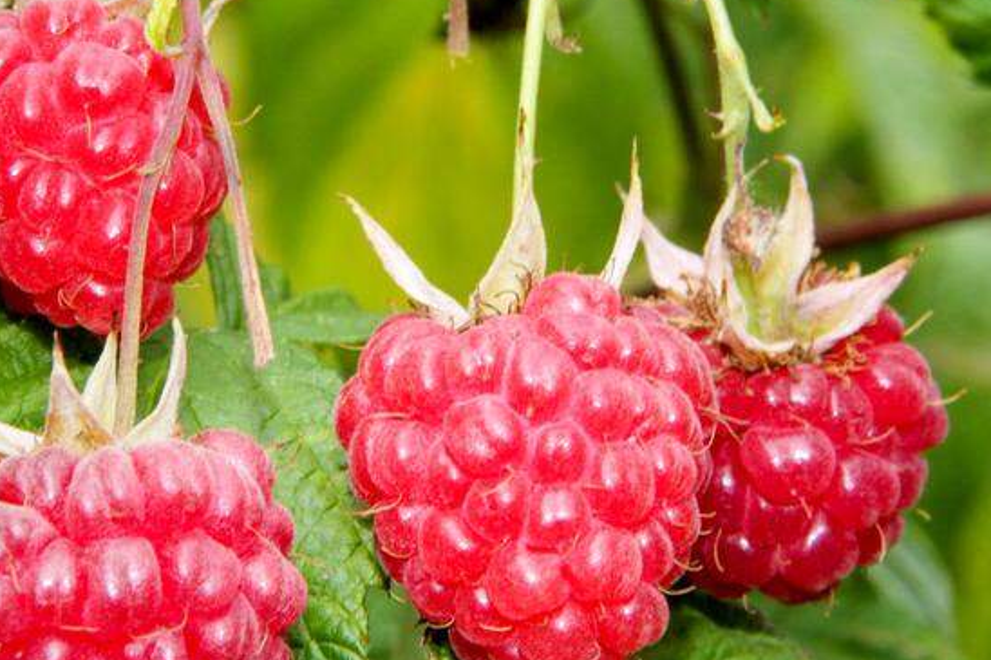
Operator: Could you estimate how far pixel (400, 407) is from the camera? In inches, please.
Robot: 5 in
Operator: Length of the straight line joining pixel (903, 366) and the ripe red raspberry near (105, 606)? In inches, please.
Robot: 2 in
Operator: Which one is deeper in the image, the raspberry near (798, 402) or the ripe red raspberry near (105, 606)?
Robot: the raspberry
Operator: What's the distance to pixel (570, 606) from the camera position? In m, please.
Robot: 0.14 m
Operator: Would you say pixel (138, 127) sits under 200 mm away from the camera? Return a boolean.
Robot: true
